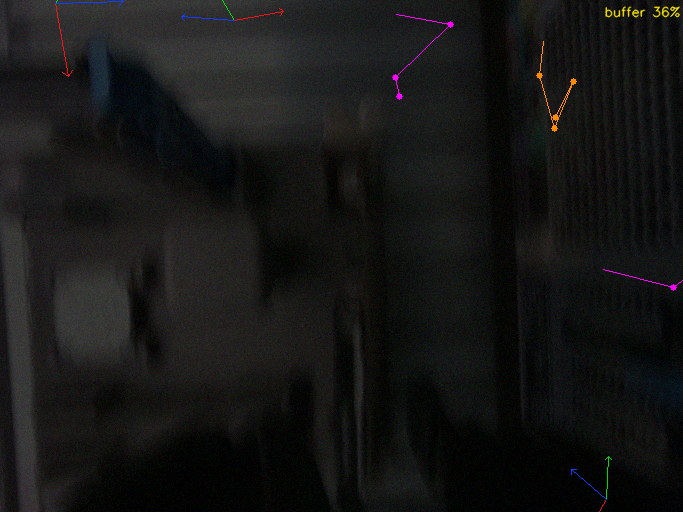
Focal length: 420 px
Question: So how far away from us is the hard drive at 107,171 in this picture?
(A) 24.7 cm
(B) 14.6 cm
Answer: (B) 14.6 cm

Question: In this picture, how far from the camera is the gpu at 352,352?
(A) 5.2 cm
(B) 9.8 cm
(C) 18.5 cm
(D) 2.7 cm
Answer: (C) 18.5 cm

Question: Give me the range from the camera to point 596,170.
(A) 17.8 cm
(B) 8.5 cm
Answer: (A) 17.8 cm

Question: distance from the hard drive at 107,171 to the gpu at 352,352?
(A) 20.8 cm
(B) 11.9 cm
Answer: (B) 11.9 cm

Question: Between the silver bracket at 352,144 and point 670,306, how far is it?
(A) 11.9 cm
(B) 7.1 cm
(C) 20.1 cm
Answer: (A) 11.9 cm

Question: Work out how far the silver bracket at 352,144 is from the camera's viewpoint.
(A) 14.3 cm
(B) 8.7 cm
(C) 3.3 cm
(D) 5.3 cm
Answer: (A) 14.3 cm

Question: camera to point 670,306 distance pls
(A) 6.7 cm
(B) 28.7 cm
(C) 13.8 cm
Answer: (C) 13.8 cm

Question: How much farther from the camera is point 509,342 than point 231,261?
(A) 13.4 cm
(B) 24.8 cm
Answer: (A) 13.4 cm

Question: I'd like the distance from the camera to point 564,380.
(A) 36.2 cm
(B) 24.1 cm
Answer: (B) 24.1 cm

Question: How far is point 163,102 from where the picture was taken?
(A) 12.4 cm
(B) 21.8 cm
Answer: (A) 12.4 cm

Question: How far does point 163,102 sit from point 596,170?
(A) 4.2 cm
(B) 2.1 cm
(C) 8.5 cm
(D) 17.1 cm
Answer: (D) 17.1 cm

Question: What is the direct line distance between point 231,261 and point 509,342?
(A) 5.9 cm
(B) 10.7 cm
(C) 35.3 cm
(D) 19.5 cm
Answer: (D) 19.5 cm

